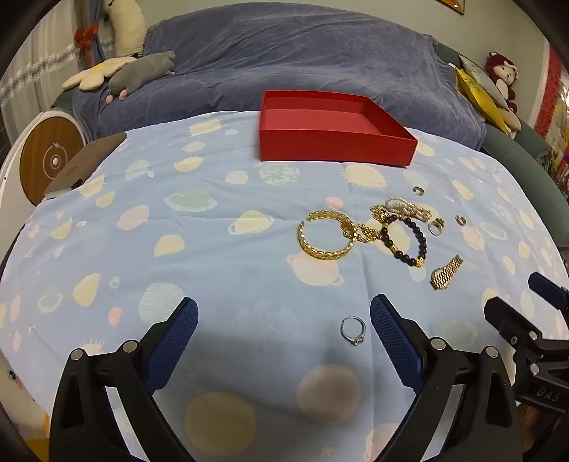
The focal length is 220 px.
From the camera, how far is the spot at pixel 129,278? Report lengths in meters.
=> approximately 0.173 m
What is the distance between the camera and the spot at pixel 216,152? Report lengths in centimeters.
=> approximately 31.1 cm
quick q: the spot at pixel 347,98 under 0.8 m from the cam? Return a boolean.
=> true
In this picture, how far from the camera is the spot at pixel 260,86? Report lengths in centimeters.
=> approximately 71.9 cm
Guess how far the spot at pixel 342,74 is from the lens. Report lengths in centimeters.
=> approximately 80.4 cm
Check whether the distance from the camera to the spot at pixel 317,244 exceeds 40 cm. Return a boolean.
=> false
